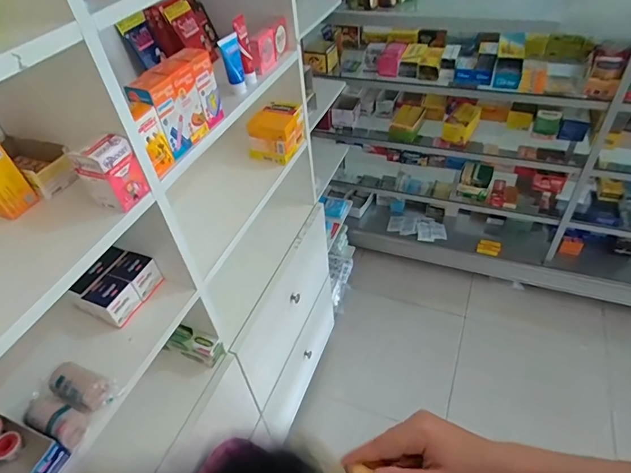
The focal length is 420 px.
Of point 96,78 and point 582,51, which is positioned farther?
point 582,51

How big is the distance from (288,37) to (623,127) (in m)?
1.13

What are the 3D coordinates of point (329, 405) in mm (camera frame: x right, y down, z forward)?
(50, 627, 1541)

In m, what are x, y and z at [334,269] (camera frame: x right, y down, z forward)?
(0.075, 0.134, 1.681)

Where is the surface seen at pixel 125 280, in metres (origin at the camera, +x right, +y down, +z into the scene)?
(-0.308, 0.071, 0.676)

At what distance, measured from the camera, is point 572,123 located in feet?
4.64

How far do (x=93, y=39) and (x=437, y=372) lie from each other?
63.09 inches

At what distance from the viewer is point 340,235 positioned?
178.8 cm

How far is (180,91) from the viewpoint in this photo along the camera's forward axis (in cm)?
59.8

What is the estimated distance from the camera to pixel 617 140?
138.0 cm

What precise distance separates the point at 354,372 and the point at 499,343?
23.23 inches

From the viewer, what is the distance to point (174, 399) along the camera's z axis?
81.1 cm

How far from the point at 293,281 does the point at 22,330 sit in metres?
0.67

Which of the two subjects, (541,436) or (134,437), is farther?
(541,436)

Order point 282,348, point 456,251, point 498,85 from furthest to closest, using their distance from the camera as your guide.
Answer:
point 456,251
point 498,85
point 282,348

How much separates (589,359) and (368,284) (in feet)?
2.87

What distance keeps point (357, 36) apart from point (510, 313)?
49.43 inches

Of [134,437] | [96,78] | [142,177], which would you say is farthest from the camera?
[134,437]

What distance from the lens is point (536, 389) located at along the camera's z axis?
1.62 m

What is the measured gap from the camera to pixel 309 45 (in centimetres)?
150.7

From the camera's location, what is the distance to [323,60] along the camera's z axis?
4.892ft

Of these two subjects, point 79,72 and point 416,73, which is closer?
point 79,72

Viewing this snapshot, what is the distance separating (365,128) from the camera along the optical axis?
6.028 feet
